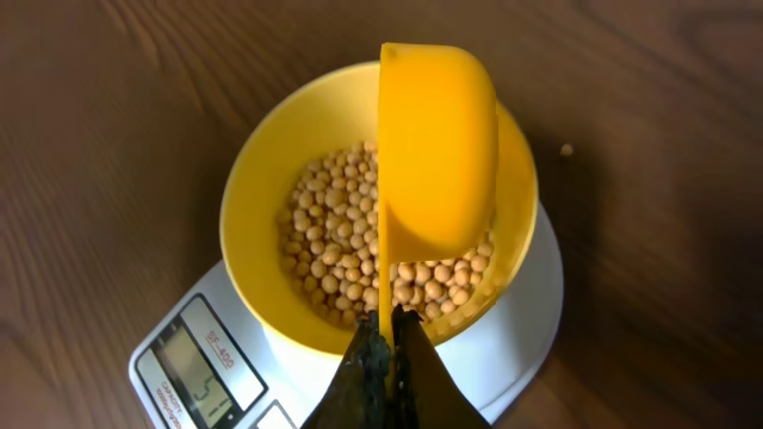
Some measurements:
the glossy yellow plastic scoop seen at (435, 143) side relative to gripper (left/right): right
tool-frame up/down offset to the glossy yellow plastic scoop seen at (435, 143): up: 4.9cm
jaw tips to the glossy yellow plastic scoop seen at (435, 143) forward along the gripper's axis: 1.6cm
